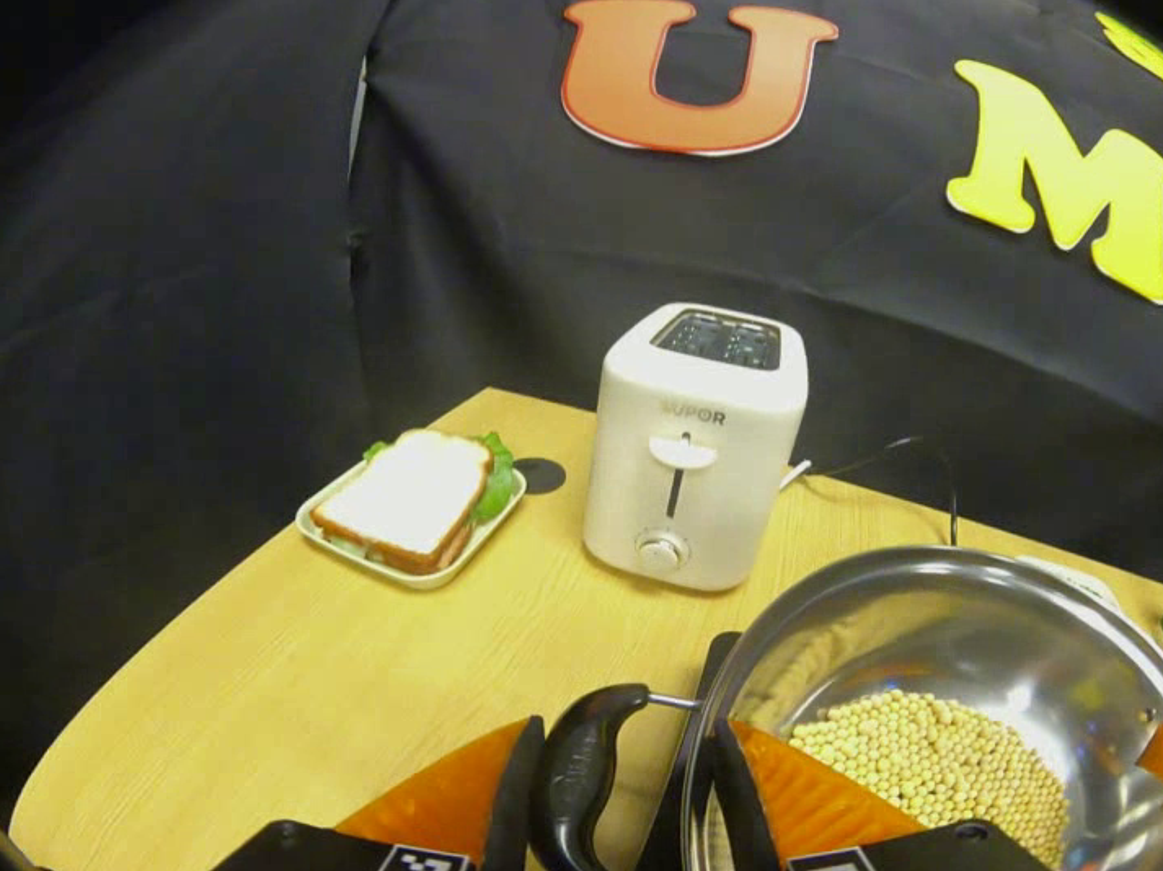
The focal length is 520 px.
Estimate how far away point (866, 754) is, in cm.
19.5
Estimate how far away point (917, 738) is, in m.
0.201
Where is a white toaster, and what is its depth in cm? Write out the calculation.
Position in the image: (692, 442)
Edges: (597, 420), (787, 468)
Span in pixels = √((787 − 597)² + (468 − 420)²) = 196 px
Actual span ≈ 11.2 cm
Distance from the camera = focal length × actual span ÷ span in pixels = 520 × 11.2 ÷ 196 = 29.7 cm
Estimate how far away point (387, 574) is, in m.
0.303
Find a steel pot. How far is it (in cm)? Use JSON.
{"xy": [992, 648], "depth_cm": 22.2}
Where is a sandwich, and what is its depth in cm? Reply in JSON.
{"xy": [408, 496], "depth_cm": 32.5}
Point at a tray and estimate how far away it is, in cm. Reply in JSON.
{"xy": [359, 560], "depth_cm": 29.9}
